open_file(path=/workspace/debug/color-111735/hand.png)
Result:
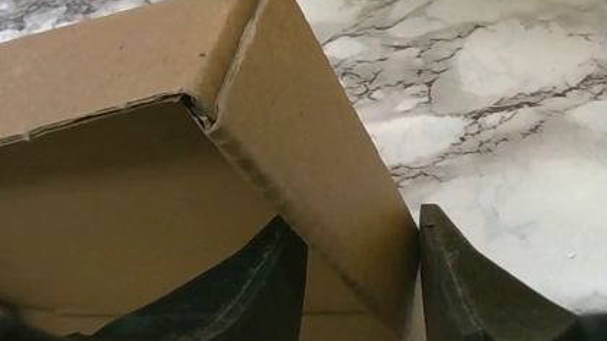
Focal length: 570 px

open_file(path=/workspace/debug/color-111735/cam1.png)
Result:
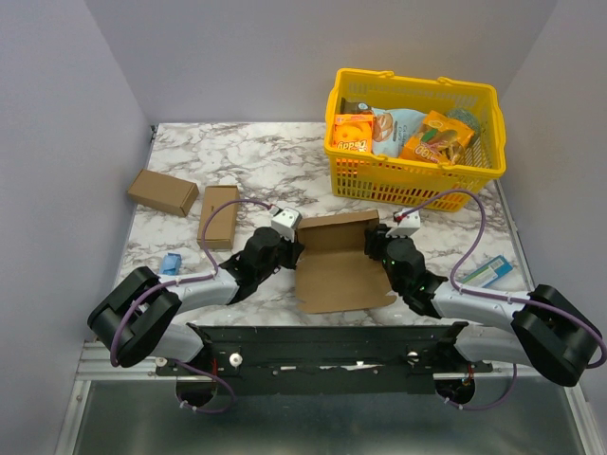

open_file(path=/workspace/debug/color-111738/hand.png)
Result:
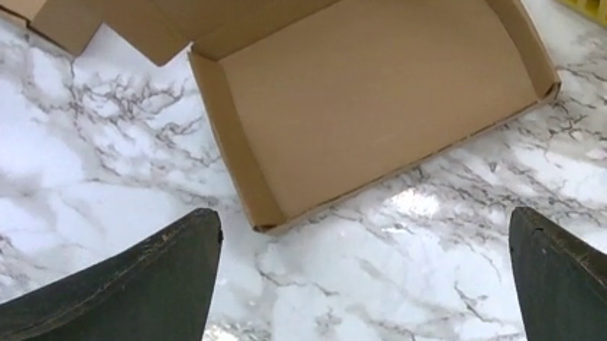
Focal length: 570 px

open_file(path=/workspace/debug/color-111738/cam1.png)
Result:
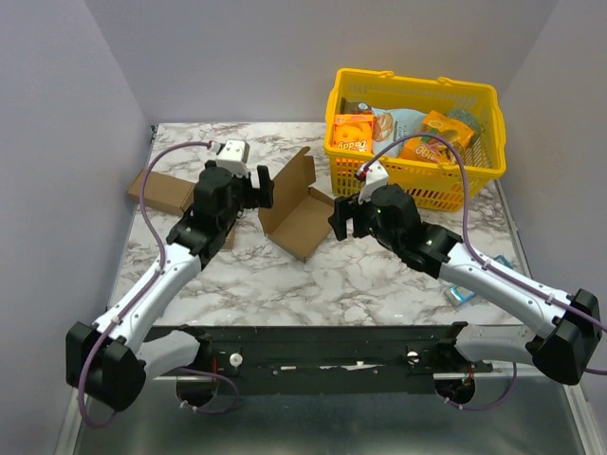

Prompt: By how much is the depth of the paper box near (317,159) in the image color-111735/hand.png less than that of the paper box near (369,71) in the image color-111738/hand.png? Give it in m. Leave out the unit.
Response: 0.269

